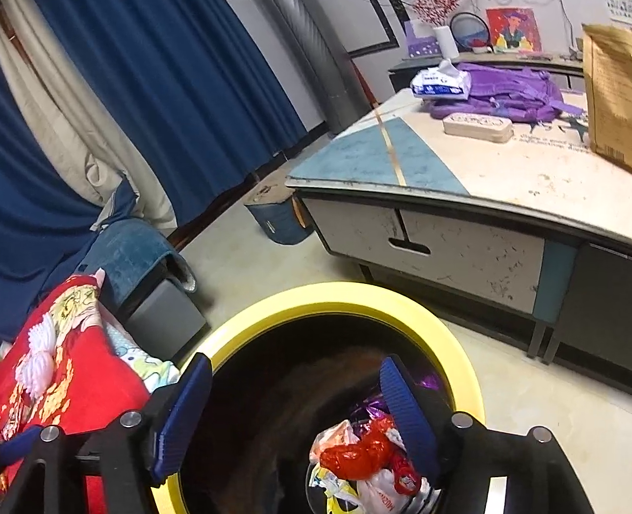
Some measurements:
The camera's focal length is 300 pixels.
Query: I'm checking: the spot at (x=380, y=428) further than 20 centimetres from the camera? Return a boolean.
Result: true
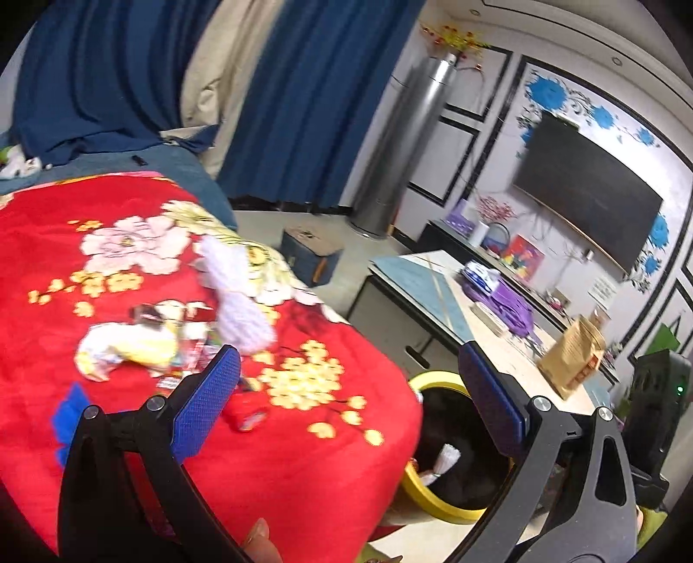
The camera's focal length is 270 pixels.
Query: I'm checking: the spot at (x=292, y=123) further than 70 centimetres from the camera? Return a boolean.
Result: true
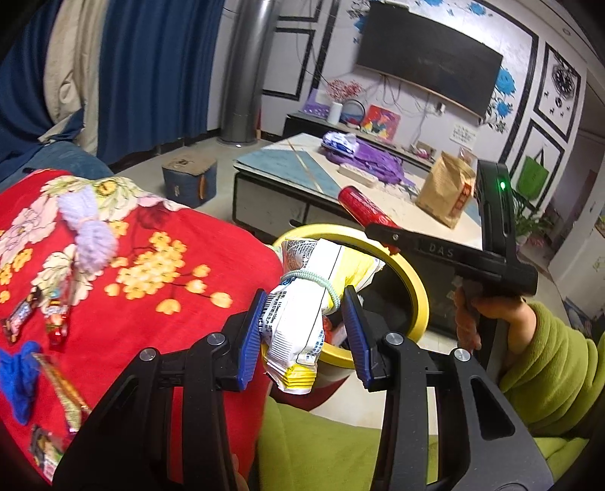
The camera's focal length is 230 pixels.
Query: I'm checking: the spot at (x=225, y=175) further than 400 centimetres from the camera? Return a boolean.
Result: false
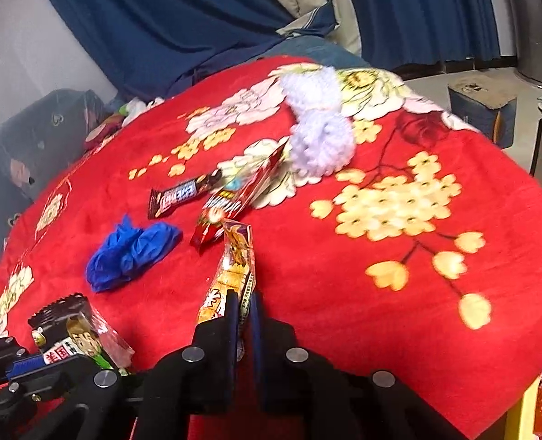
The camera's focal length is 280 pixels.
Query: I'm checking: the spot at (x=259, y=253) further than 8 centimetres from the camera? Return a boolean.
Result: true
